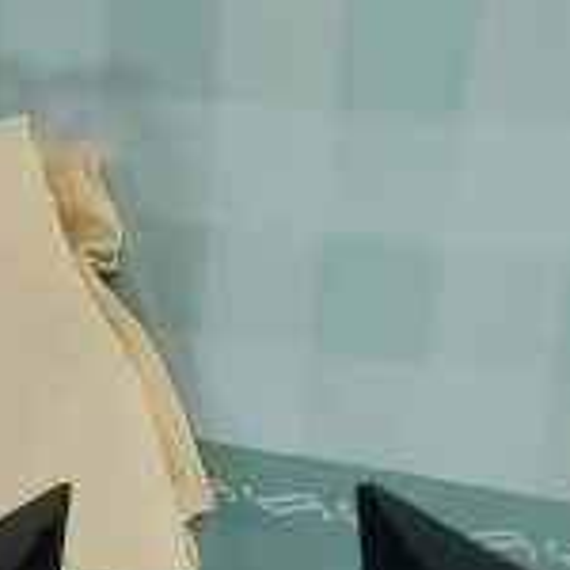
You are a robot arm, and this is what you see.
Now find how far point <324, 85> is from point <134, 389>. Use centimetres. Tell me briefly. Best guess: 13.2 cm.
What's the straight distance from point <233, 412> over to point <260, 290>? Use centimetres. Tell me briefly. I get 4.9 cm.
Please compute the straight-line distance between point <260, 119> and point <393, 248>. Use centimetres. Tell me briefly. My estimate is 6.2 cm.
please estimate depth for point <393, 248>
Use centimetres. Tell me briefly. I'd estimate 29.7 cm.
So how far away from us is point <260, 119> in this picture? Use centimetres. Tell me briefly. I'd estimate 29.5 cm.
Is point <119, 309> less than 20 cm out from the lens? no
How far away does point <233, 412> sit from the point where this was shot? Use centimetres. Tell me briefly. Approximately 32.3 cm.
